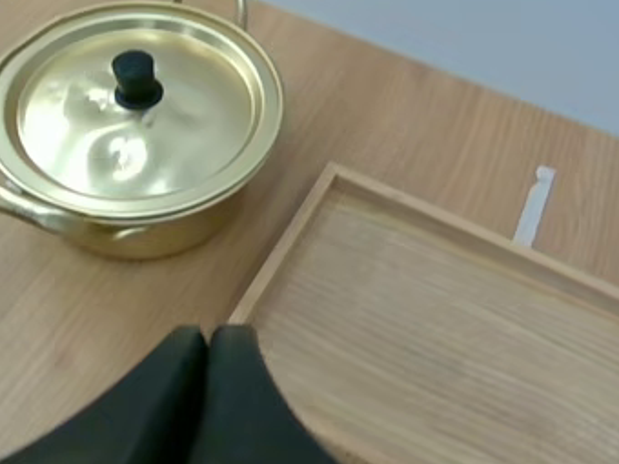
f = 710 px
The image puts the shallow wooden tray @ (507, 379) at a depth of 39.1 cm.
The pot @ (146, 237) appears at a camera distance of 38.4 cm.
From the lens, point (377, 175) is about 47.3 cm away.
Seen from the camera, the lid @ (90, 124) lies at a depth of 37.9 cm.
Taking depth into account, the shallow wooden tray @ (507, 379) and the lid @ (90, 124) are 26.5 cm apart.
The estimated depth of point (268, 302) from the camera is 40.3 cm.
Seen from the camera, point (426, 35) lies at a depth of 51.9 cm.
